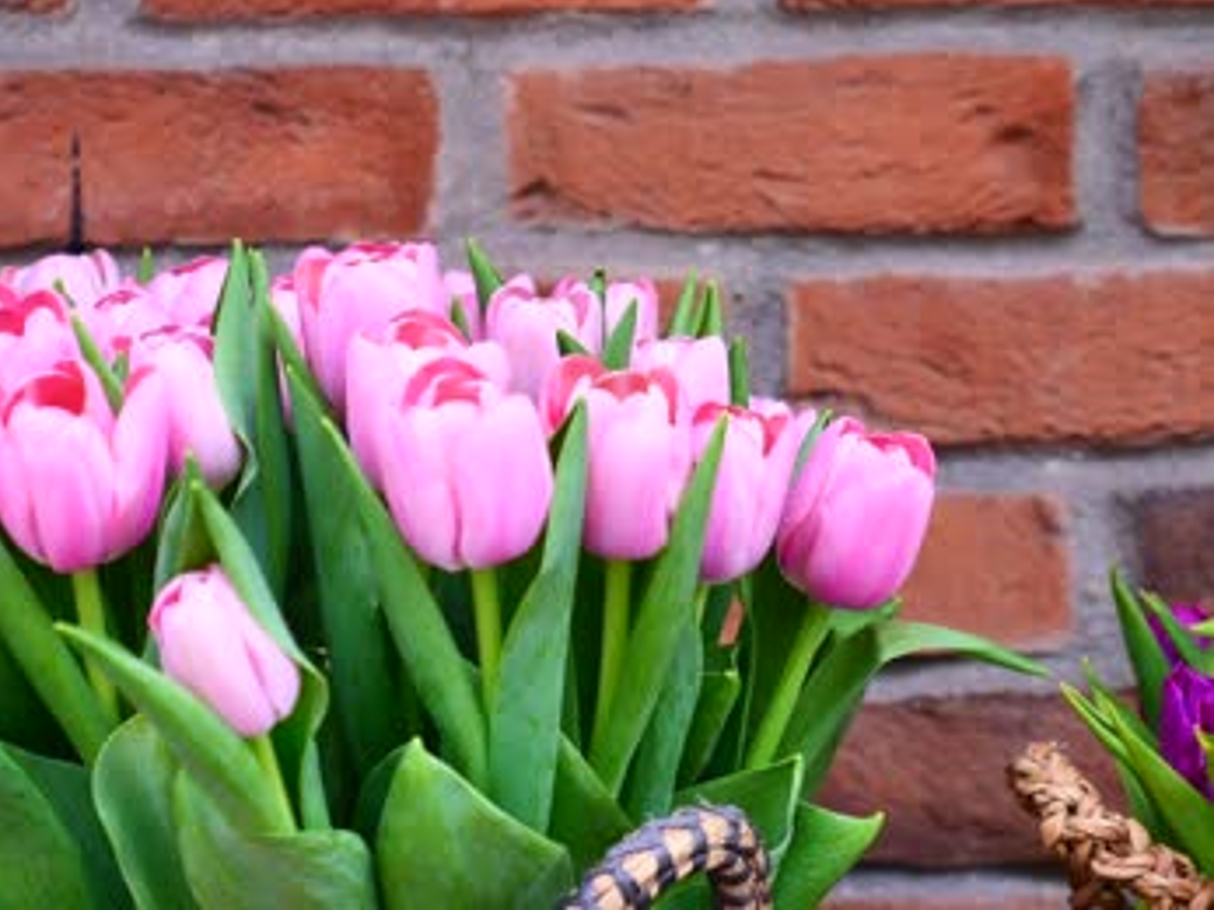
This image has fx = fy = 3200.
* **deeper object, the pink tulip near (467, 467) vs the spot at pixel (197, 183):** the spot at pixel (197, 183)
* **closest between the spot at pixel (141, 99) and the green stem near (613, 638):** the green stem near (613, 638)
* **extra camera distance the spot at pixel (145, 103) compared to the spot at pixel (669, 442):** 1.5 feet
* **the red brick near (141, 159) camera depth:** 4.3 feet
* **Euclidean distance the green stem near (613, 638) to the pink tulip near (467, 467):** 0.3 feet
